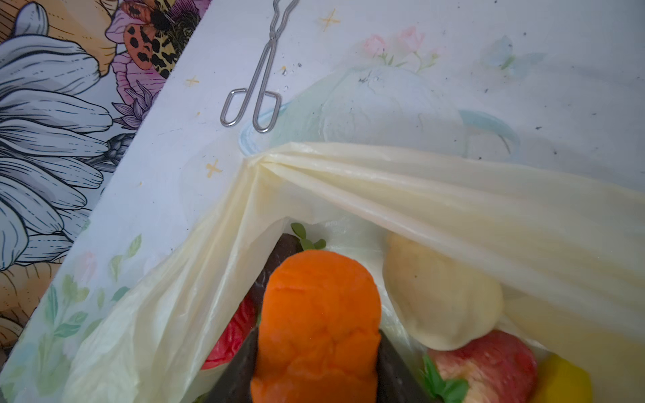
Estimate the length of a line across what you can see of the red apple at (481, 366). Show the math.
Real size ≈ 6.1 cm
Edge pixels: (435, 366), (536, 366)
Size in pixels = 536 - 435 = 101 px
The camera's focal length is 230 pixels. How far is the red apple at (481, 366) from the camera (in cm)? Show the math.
Distance from the camera = focal length · real size / size in pixels = 230 · 6.1 / 101 = 13.9 cm
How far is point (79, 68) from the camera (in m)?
0.30
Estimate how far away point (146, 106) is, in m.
0.38
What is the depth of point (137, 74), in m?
0.36
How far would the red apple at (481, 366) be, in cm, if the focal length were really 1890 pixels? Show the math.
Distance from the camera = focal length · real size / size in pixels = 1890 · 6.1 / 101 = 114.1 cm
